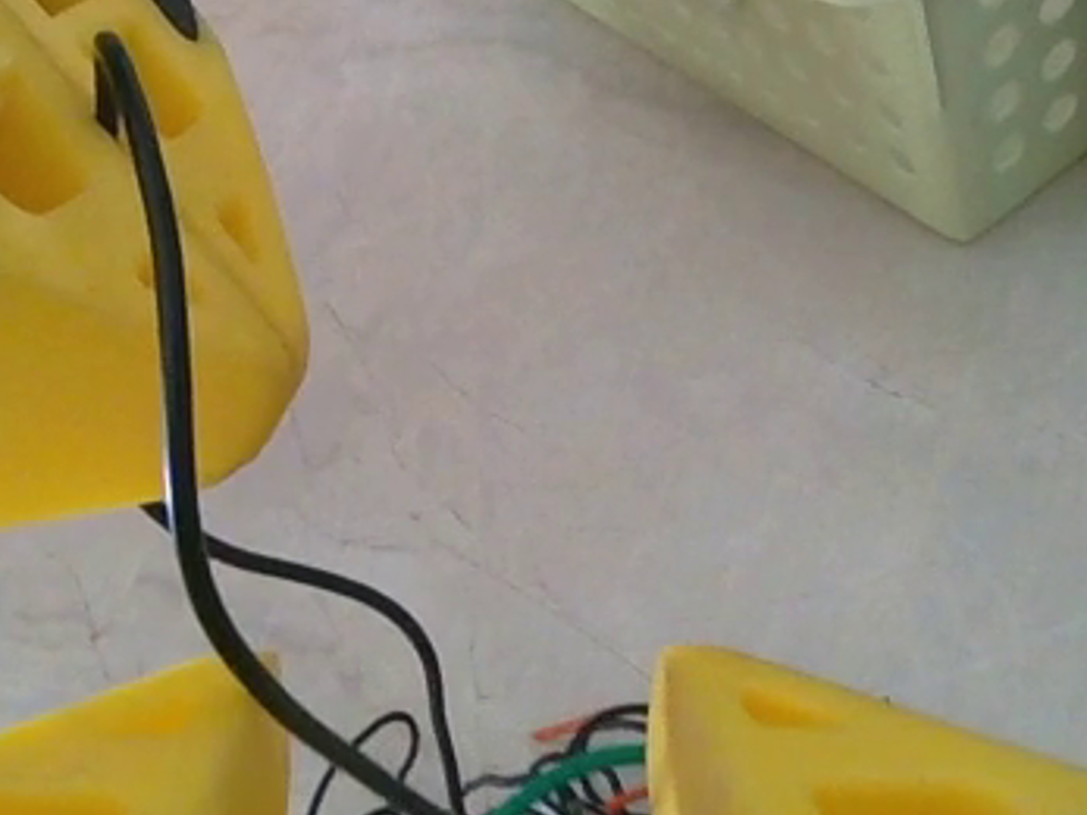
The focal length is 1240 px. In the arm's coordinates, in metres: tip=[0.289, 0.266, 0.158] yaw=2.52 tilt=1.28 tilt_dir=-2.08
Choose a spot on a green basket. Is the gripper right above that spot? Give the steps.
Green basket: at (944, 57)
Spot straight below the gripper: below the image
Gap right in the image ≈ 0.069 m
Gap up in the image ≈ 0.150 m
Image right, in the arm's axes = (cos(yaw), sin(yaw)) = (cos(2.52), sin(2.52)) = (-0.813, 0.582)
Image up, in the arm's axes = (-sin(yaw), cos(yaw)) = (-0.582, -0.813)
Move = gap right * image right + gap up * image up = 0.069 * (-0.813, 0.582) + 0.150 * (-0.582, -0.813) = (-0.143, -0.082) m
Target = tip + move = (0.289, 0.266) + (-0.143, -0.082) = (0.146, 0.184) m
Distance to move = sqrt((-0.143)^2 + (-0.082)^2) = 0.165 m
Lined up (within 0.02 m)? 0.165 >= 0.02, so no
